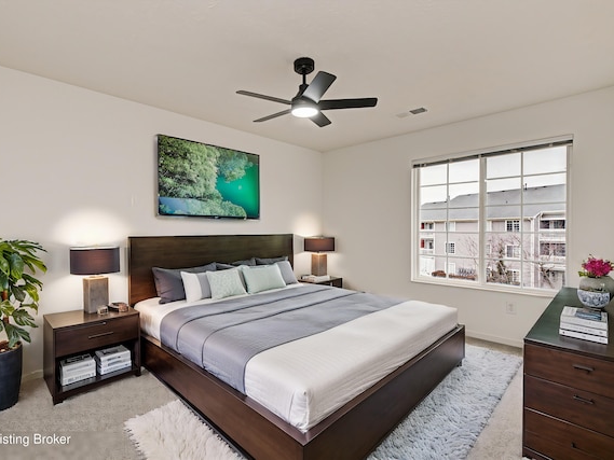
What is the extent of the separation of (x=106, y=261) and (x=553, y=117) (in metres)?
4.72

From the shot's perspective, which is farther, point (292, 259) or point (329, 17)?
point (292, 259)

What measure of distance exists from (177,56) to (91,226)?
1842mm

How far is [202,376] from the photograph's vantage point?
88.2 inches

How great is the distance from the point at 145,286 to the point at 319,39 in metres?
2.92

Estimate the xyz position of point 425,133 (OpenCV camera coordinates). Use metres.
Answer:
(1.61, -1.32, 4.50)

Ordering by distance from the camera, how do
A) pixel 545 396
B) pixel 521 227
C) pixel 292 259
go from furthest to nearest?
pixel 292 259
pixel 521 227
pixel 545 396

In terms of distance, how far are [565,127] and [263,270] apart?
11.9 ft

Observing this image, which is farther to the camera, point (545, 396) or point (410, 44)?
point (410, 44)

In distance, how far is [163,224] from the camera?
12.1 ft

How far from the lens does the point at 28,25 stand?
6.95ft

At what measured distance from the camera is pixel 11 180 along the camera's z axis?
2.70m

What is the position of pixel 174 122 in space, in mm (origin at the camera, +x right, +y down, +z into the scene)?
(-1566, -1267, 3763)

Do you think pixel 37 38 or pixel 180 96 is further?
pixel 180 96

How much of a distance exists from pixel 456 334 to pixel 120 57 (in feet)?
12.3

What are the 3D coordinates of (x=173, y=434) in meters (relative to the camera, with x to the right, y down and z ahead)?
(-0.89, 1.35, 2.11)

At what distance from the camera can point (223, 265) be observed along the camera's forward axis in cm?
398

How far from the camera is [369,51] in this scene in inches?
98.8

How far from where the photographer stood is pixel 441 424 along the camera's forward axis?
2.30 metres

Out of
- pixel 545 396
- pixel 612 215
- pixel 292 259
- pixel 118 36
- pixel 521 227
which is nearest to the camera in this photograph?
pixel 545 396

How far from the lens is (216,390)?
2104 millimetres

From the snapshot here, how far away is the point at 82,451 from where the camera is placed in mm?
1938

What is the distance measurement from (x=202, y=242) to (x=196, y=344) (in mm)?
1785
